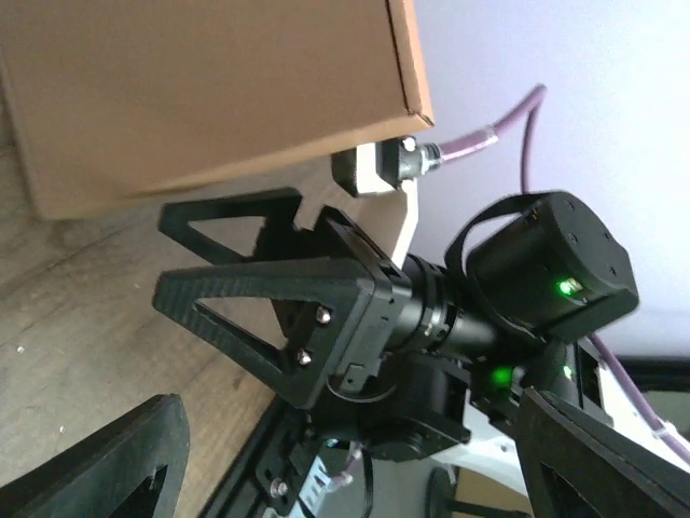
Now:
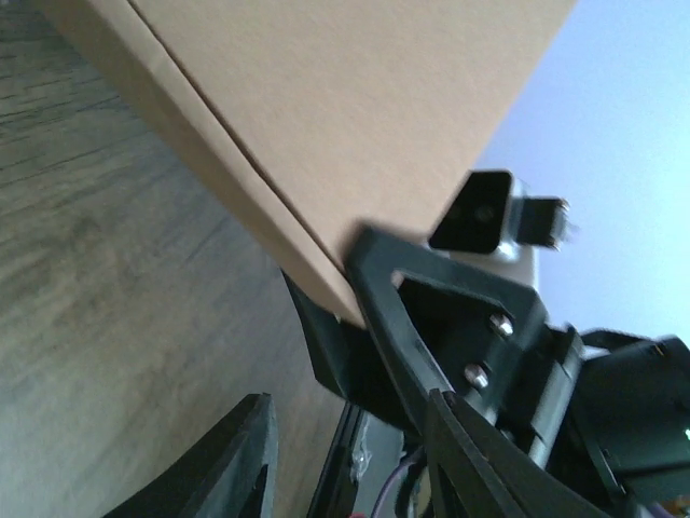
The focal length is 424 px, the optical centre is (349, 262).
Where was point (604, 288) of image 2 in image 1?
[574, 180]
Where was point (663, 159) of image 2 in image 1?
[590, 44]
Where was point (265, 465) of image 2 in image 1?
on the gripper
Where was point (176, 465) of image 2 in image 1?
on the gripper
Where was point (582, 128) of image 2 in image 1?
[515, 32]
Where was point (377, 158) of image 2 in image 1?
out of view
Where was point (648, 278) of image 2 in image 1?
[611, 163]
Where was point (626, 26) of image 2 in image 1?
out of view
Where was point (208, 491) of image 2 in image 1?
on the gripper
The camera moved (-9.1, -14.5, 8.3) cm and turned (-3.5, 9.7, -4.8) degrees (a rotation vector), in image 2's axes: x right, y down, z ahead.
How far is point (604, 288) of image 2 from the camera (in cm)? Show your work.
Same point in image 1: (574, 180)
Lens distortion: small
With the camera's turn undone = (574, 180) rotated by (3.5, -9.7, 4.8) degrees = (497, 175)
Parallax in y = 175 - 288 = -113 px
Pixels from centre = 175 - 262 = -87 px
Depth = (focal length · move down - pixels from centre · move ahead) / parallax = (424 · (-14.5) - (-87) · 8.3) / (-113) = (-6148 - (-722.1)) / (-113) = -5425.9 / (-113) = 48.0 cm
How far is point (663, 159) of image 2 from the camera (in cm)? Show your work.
Same point in image 1: (590, 44)
Lens distortion: small
With the camera's turn undone = (590, 44) rotated by (3.5, -9.7, 4.8) degrees = (525, 47)
Parallax in x = 525 - 663 = -138 px
Pixels from centre = 525 - 349 = 176 px
Depth = (focal length · move right - pixels from centre · move ahead) / parallax = (424 · (-9.1) - 176 · 8.3) / (-138) = (-3858.4 - 1460.8) / (-138) = -5319.2 / (-138) = 38.5 cm
